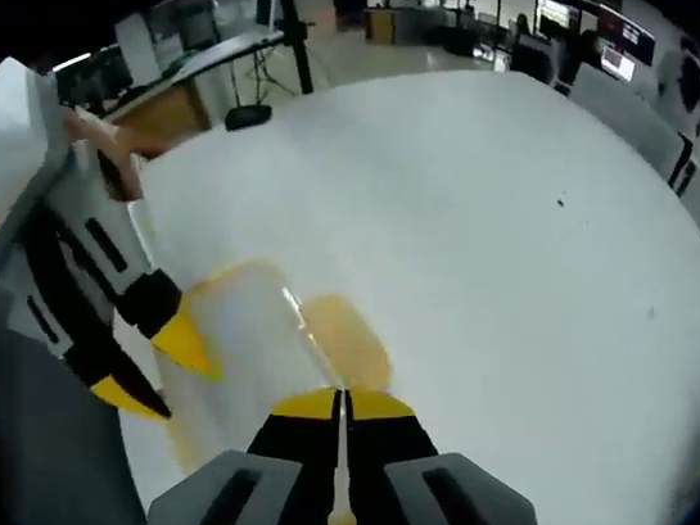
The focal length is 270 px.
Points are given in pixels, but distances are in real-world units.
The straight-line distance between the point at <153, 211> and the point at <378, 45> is 4.859 meters.
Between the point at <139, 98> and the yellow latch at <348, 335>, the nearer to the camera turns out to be the yellow latch at <348, 335>.
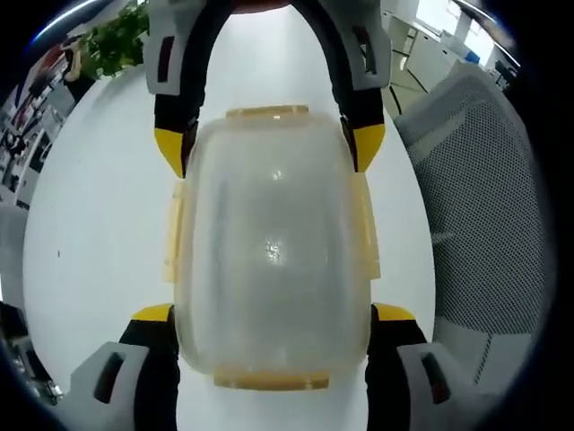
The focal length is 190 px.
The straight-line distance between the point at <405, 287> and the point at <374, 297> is 0.038 meters.
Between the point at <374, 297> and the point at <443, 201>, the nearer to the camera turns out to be the point at <374, 297>.
